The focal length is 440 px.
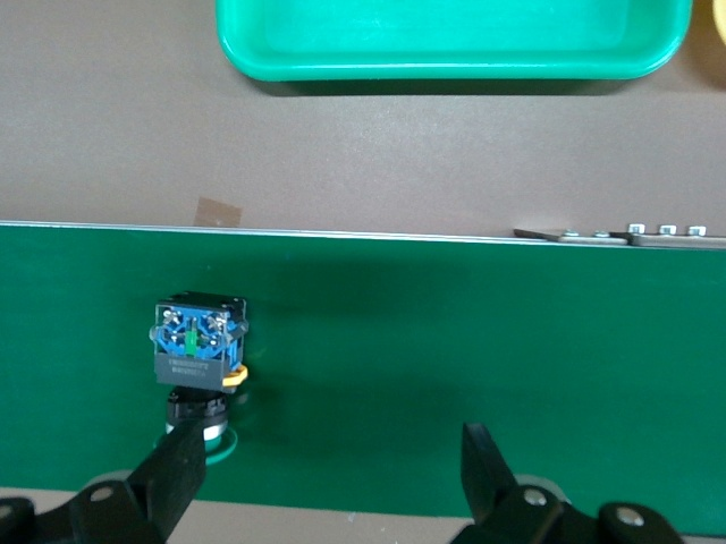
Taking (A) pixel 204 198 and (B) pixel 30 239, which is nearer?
(B) pixel 30 239

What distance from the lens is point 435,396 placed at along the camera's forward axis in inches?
8.69

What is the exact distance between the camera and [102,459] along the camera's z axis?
238 mm

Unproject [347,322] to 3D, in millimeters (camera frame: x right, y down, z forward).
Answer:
(-9, 24, 217)

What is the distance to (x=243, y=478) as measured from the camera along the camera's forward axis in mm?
234

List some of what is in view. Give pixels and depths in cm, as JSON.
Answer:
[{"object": "button", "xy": [200, 358], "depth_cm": 19.9}]

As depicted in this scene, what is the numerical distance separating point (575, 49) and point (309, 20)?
0.157 metres

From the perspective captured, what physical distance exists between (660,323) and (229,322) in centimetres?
20.4

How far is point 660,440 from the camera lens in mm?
219

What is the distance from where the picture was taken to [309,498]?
0.767ft

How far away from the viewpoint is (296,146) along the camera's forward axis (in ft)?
0.896

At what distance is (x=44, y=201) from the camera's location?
0.948 feet

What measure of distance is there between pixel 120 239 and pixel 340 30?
17.3 cm

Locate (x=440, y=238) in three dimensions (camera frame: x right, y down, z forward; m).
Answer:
(0.035, -0.017, 0.208)

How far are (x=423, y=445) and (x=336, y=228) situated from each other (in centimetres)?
13.9

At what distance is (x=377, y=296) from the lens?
214 millimetres

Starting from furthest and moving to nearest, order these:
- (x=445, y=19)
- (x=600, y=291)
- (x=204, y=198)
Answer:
(x=204, y=198), (x=445, y=19), (x=600, y=291)

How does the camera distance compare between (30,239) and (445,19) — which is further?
(445,19)
